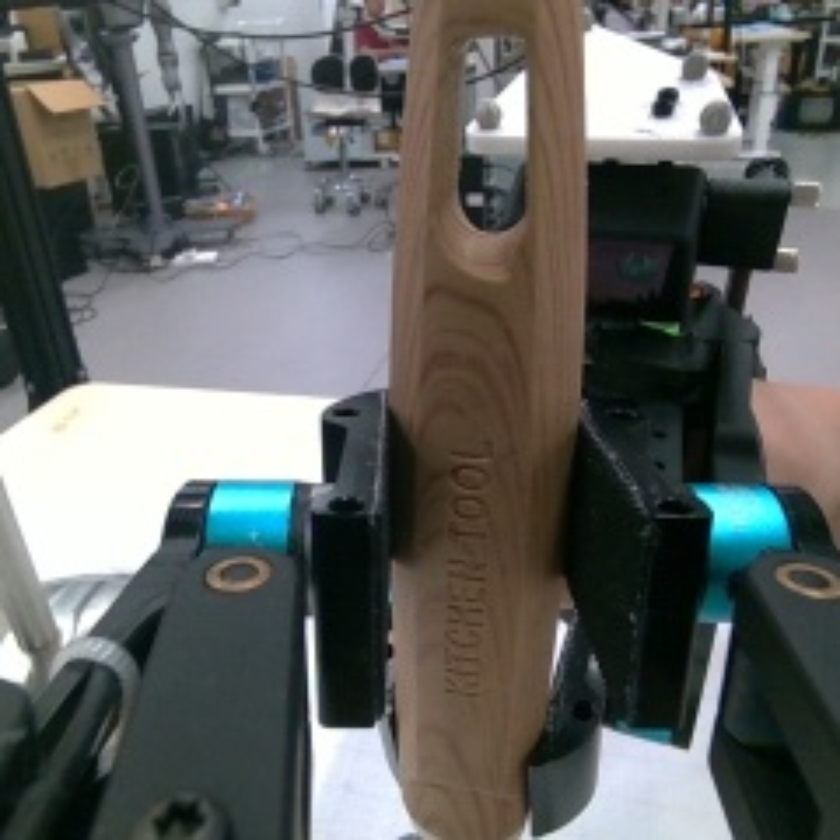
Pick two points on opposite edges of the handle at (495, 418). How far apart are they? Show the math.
Real size ≈ 2.2 cm
Edges: (397, 415), (576, 422)
Size in pixels = √((576 - 397)² + (422 - 415)²) = 179 px
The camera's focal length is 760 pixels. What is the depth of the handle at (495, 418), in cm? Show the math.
Depth = focal length × real size / size in pixels = 760 × 2.2 / 179 = 9.3 cm
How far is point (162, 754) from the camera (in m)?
0.051
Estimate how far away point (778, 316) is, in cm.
243.9
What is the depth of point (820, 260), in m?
2.894
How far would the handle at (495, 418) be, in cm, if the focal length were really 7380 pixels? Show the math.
Depth = focal length × real size / size in pixels = 7380 × 2.2 / 179 = 90.7 cm
